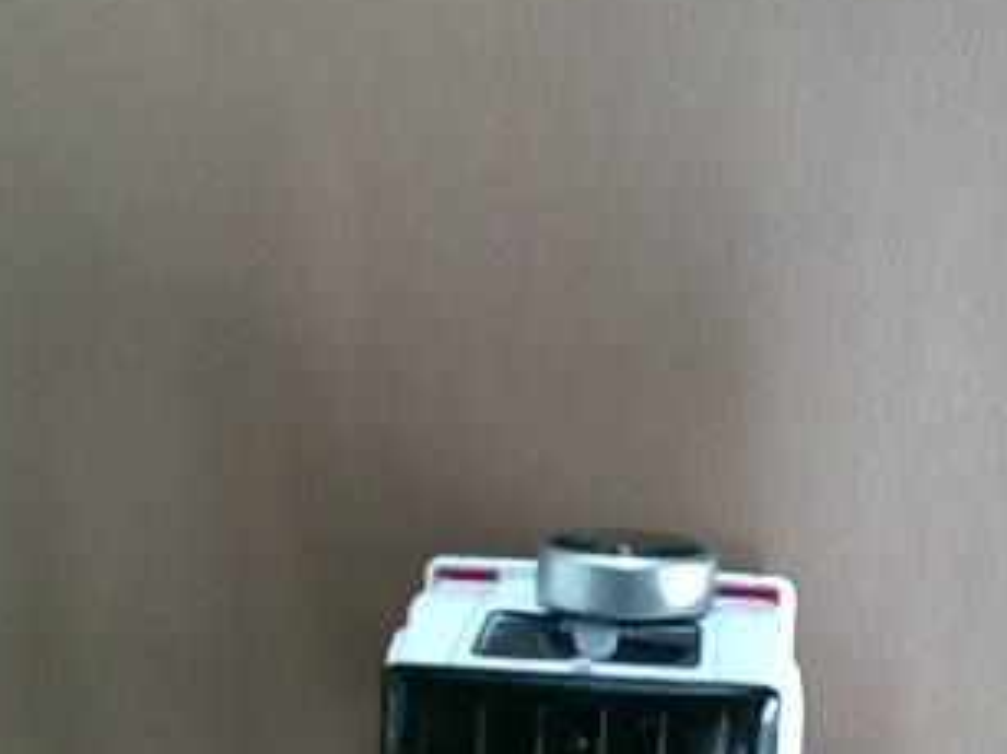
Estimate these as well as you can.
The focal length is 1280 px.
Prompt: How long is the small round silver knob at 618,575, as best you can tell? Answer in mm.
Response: Based on the photo, the length of the small round silver knob at 618,575 is estimated at 20 mm.

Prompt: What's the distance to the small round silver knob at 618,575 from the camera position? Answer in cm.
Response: The camera is separated from the small round silver knob at 618,575 by 14.2 cm.

